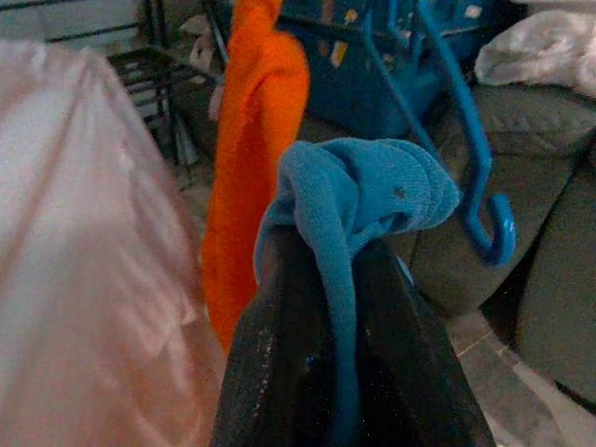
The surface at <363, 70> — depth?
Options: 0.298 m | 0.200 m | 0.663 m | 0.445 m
0.663 m
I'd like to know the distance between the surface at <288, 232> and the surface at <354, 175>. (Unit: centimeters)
1.9 cm
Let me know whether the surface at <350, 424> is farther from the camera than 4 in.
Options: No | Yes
No
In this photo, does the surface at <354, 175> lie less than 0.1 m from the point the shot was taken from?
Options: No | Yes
Yes
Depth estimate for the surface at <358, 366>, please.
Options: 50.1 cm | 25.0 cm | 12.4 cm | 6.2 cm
6.2 cm
